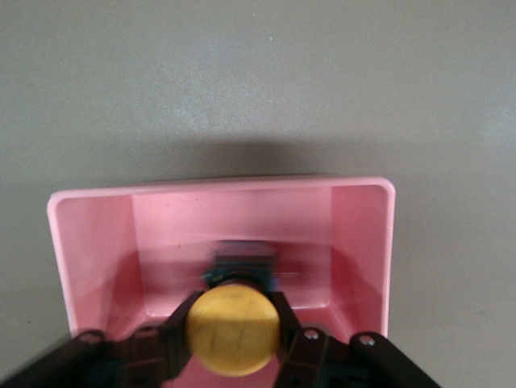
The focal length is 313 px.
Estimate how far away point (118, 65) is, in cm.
18.3
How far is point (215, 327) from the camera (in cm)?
12.4
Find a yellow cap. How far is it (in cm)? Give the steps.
Position in the image: (234, 328)
Endpoints: (185, 330), (280, 330)
Size in the image = 280 − 185 = 95 px
Real size ≈ 3.9 cm
Distance from the camera = focal length × real size / size in the image = 313 × 3.9 / 95 = 12.8 cm
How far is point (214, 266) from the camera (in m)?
0.206
